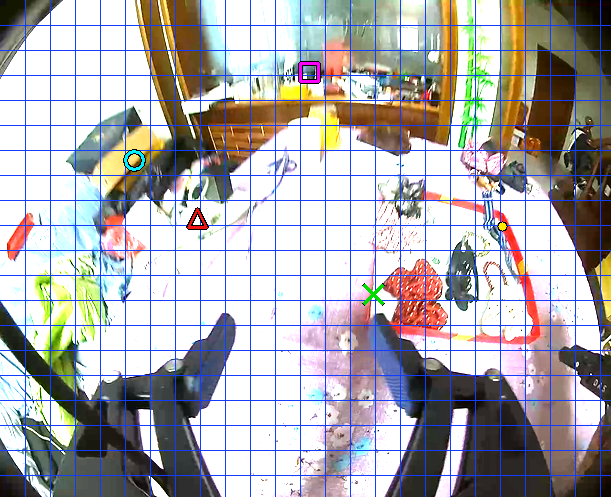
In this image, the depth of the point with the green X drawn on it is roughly 29 cm.
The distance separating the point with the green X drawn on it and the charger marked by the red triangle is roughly 27 cm.
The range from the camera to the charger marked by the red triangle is 31 cm.
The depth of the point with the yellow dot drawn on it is 33 cm.
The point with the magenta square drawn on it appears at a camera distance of 74 cm.
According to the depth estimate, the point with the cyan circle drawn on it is 77 cm from the camera.
